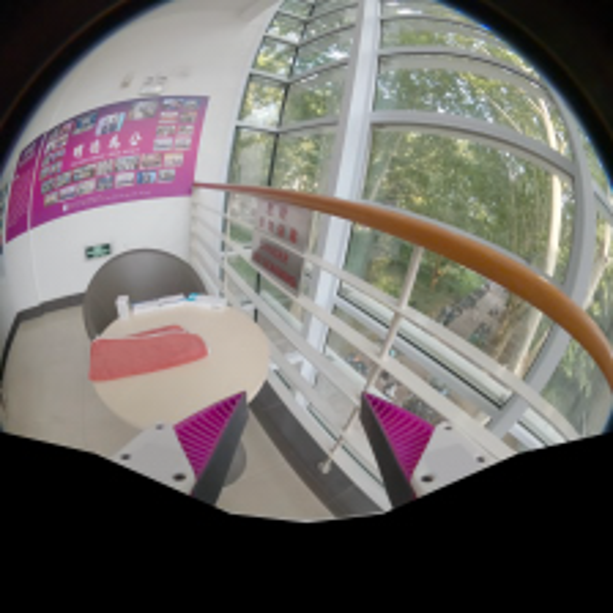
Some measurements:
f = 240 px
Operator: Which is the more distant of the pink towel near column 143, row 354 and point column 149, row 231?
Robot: point column 149, row 231
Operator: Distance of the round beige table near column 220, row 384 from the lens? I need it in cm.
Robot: 55.5 centimeters
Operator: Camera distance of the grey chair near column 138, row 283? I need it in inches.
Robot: 47.0 inches
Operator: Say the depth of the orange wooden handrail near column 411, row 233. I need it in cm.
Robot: 44.5 centimeters
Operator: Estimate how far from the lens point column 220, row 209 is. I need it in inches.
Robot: 94.8 inches
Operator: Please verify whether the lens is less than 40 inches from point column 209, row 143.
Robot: no
